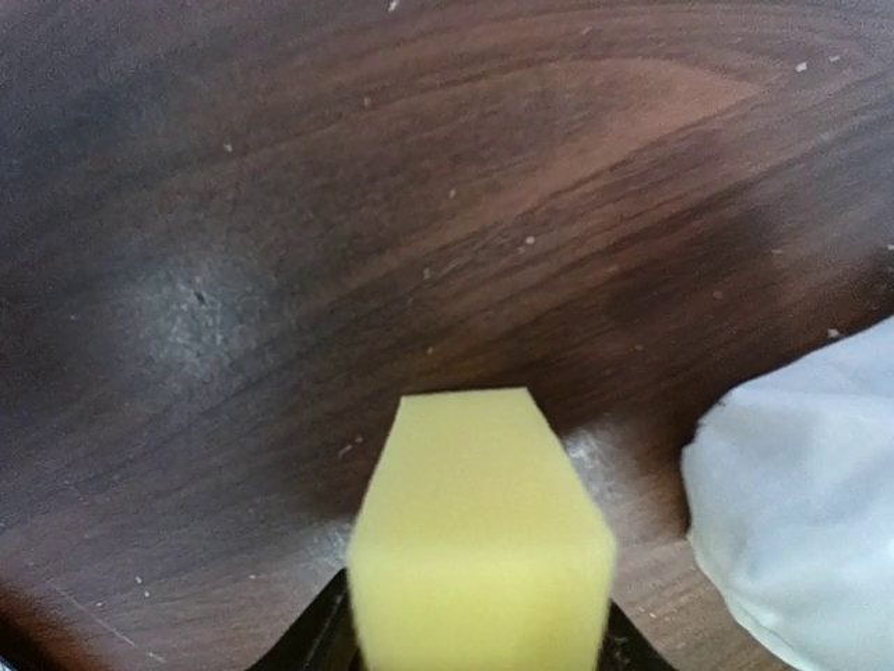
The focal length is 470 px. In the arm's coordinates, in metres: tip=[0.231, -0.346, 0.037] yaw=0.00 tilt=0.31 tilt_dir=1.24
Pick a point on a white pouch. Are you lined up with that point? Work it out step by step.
White pouch: at (789, 462)
Spot straight below the gripper: (453, 530)
Gap right in the image ≈ 0.076 m
Gap up in the image ≈ 0.027 m
Image right, in the arm's axes = (cos(yaw), sin(yaw)) = (cos(0.00), sin(0.00)) = (1.000, 0.000)
Image up, in the arm's axes = (-sin(yaw), cos(yaw)) = (0.000, 1.000)
Move = gap right × image right + gap up × image up = 0.076 × (1.000, 0.000) + 0.027 × (0.000, 1.000) = (0.076, 0.027) m
Target = tip + move = (0.231, -0.346) + (0.076, 0.027) = (0.307, -0.319) m
Length of the move = √(0.076² + 0.027²) = 0.081 m
Lined up (within 0.02 m)? 0.081 ≥ 0.02, so no
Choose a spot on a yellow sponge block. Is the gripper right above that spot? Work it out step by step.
Yellow sponge block: at (482, 551)
Spot straight below the gripper: (453, 530)
Gap right in the image ≈ -0.002 m
Gap up in the image ≈ 0.034 m, after correcting for the viewing angle (in raw pixels, the point is below the landing spot)
Image right, in the arm's axes = (cos(yaw), sin(yaw)) = (cos(0.00), sin(0.00)) = (1.000, 0.000)
Image up, in the arm's axes = (-sin(yaw), cos(yaw)) = (0.000, 1.000)
Move = gap right × image right + gap up × image up = -0.002 × (1.000, 0.000) + 0.034 × (0.000, 1.000) = (-0.002, 0.034) m
Target = tip + move = (0.231, -0.346) + (-0.002, 0.034) = (0.229, -0.312) m
Length of the move = √((-0.002)² + 0.034²) = 0.034 m
Lined up (within 0.02 m)? 0.034 ≥ 0.02, so no
